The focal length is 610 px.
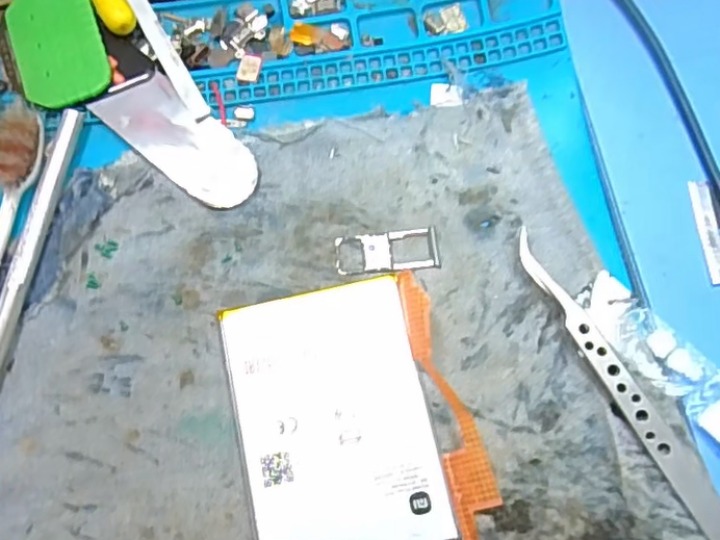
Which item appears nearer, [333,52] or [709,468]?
[709,468]

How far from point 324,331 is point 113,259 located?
0.084m

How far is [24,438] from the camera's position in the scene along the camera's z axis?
0.211m

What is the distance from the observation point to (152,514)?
20.6cm

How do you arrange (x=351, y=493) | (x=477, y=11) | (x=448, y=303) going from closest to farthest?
1. (x=351, y=493)
2. (x=448, y=303)
3. (x=477, y=11)

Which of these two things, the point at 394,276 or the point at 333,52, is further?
the point at 333,52

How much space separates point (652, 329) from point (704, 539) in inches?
2.62

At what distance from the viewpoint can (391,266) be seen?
229 millimetres

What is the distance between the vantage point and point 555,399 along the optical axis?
0.218 meters

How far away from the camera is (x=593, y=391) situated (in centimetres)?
21.6

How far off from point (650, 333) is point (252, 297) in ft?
0.464

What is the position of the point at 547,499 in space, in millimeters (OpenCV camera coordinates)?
(62, 76, 210)

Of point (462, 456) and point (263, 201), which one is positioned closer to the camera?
point (462, 456)

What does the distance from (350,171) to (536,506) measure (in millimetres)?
135

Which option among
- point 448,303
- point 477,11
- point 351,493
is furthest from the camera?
point 477,11

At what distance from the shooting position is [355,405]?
21.3cm

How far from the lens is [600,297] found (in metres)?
0.223

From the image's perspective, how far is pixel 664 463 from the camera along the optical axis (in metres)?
0.206

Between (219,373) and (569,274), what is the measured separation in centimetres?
13.1

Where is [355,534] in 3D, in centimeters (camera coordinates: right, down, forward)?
(-0.2, 8.5, 20.2)

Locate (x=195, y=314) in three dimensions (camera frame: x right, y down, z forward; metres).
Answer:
(-0.061, 0.016, 0.225)

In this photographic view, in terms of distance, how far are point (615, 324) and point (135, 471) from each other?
17.4cm

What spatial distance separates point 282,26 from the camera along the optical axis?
25.2cm
